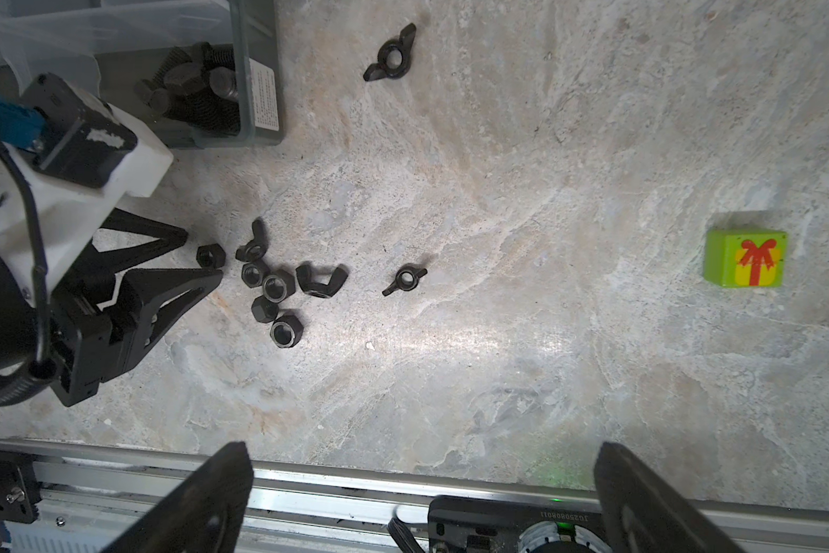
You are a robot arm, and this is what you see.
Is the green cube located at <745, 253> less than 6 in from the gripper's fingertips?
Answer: no
